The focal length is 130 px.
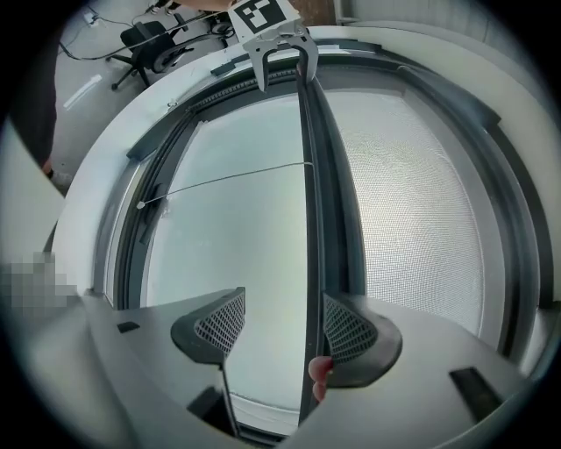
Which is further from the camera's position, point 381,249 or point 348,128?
point 348,128

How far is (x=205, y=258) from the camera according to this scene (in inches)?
8.51

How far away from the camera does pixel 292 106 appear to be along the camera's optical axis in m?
0.304

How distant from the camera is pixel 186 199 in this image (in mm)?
280

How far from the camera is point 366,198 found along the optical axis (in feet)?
0.604

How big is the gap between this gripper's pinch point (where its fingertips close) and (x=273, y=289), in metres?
0.080

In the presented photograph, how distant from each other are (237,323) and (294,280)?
0.326 ft

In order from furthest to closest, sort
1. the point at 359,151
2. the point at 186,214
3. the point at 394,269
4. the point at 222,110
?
the point at 222,110 → the point at 186,214 → the point at 359,151 → the point at 394,269

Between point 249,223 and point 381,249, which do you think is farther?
point 249,223

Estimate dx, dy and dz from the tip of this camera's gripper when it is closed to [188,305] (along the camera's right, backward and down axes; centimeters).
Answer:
(-5.2, 4.2, -0.2)

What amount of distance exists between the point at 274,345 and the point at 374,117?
1.660ft

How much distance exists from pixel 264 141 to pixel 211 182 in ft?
0.505

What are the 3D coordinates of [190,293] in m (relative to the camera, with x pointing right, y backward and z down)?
(-0.172, -0.202, 0.129)

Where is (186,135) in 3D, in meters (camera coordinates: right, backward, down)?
(-0.344, -0.357, -0.319)

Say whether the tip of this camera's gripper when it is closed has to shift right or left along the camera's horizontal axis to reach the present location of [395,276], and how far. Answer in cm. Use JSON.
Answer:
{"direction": "right", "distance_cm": 16.2}

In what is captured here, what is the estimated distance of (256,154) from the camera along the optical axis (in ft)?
0.874

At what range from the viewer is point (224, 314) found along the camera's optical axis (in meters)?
0.076

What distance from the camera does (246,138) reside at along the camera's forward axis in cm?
29.6

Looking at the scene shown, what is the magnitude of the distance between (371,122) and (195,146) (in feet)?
1.684

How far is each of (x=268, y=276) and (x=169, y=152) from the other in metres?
0.470

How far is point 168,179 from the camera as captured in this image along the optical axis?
31.5cm

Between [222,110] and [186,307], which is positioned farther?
[222,110]

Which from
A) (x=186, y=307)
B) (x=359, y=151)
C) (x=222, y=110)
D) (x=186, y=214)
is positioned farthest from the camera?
(x=222, y=110)

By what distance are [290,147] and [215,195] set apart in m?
0.186

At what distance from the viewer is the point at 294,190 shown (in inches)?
8.52

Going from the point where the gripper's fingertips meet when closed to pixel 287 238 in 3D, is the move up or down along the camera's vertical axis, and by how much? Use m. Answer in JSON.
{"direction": "up", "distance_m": 0.033}

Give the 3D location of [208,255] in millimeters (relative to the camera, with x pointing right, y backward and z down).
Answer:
(-134, -217, 56)
